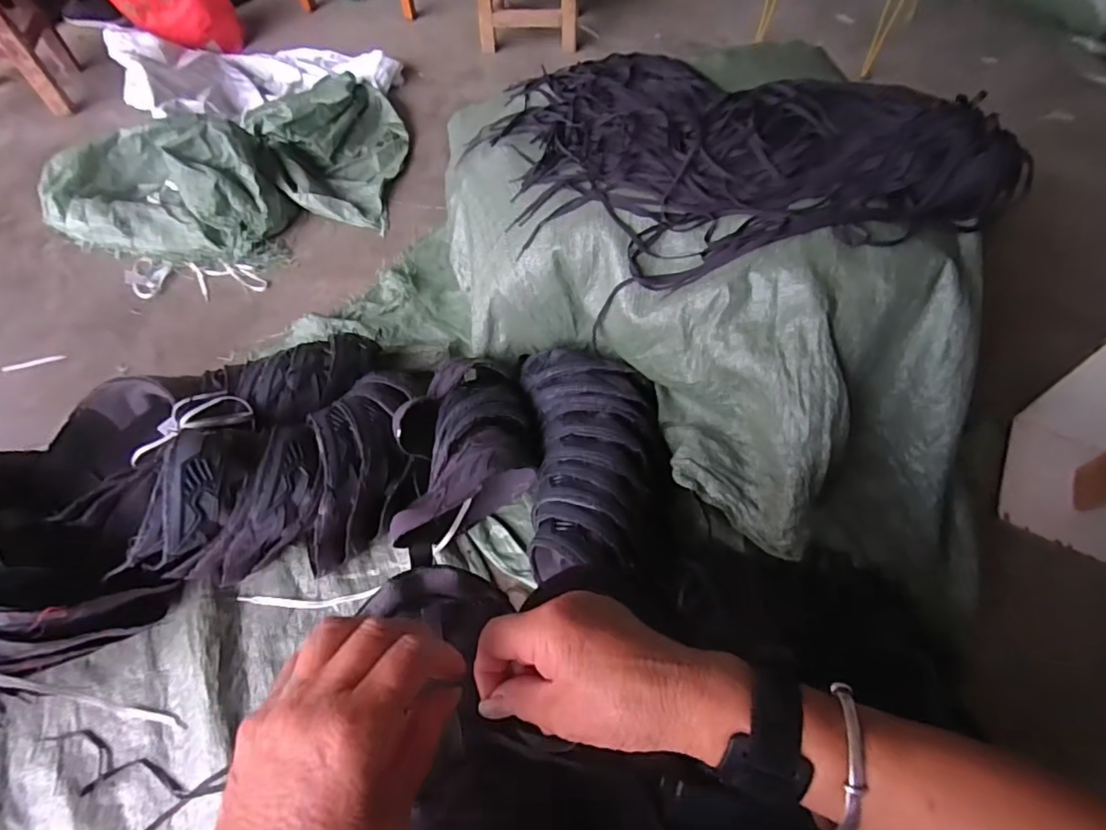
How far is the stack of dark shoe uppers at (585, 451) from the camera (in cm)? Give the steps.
Edge pixels: (588, 349), (599, 568)
True size ≈ 30.8 cm
Apparent size = √((599 - 588)² + (568 - 349)²) = 219 px
Focal length ≈ 550 px
Distance = focal length × true size / apparent size = 550 × 30.8 / 219 = 77.4 cm
